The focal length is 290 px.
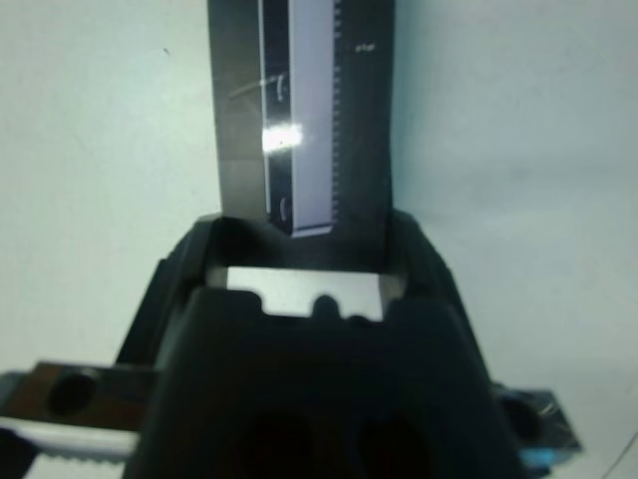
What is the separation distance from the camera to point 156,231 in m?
0.16

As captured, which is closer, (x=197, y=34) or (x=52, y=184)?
(x=197, y=34)

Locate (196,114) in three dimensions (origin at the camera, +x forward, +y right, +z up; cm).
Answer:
(13.8, -4.9, 5.9)

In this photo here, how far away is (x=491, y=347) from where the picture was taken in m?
0.15

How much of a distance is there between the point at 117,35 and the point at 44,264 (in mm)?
139

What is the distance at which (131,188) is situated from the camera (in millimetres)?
154

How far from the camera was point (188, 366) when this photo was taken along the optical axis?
1.82 inches

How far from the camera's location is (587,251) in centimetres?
12.7

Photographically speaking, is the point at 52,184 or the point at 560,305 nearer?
the point at 560,305

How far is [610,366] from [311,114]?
188mm

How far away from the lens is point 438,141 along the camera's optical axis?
12.5cm

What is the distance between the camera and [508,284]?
13.7 cm

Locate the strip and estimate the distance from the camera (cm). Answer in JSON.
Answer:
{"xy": [304, 110], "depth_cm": 9.7}

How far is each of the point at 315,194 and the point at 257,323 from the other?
5.9 cm

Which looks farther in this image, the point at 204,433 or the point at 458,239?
the point at 458,239

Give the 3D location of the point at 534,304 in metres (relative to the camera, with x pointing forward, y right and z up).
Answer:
(0.138, 0.110, -0.030)

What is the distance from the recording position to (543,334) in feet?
0.46

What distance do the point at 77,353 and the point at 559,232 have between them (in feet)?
0.93
